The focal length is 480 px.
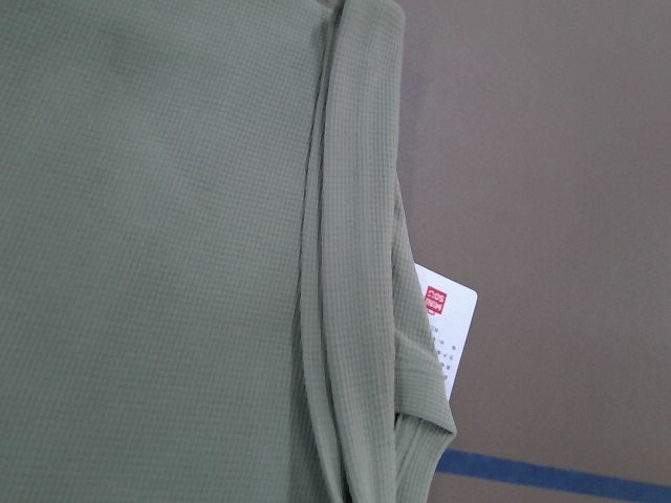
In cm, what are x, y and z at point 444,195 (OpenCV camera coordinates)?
(5.4, -2.8, 24.5)

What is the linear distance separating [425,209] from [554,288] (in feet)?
0.272

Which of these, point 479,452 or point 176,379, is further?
point 479,452

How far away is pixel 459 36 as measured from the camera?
0.274 m

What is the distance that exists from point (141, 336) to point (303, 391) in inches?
2.59

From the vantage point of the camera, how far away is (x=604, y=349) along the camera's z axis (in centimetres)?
25.7

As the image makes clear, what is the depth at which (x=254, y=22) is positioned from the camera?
230 millimetres

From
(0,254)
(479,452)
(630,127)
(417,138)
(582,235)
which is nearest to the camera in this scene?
(0,254)

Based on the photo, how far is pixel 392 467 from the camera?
0.644 ft

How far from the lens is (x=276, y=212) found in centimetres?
21.2

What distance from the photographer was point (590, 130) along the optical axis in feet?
0.959

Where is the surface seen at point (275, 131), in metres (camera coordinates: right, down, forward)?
(-0.028, -0.054, 0.221)

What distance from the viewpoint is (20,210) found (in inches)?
6.99

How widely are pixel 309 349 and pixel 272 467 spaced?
0.047 meters

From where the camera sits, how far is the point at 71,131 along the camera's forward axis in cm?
19.0

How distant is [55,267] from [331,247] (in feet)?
0.352

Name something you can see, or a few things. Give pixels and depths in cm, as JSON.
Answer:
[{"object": "knit folds", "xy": [158, 263], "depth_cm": 19.0}]

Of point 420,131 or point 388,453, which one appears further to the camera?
point 420,131
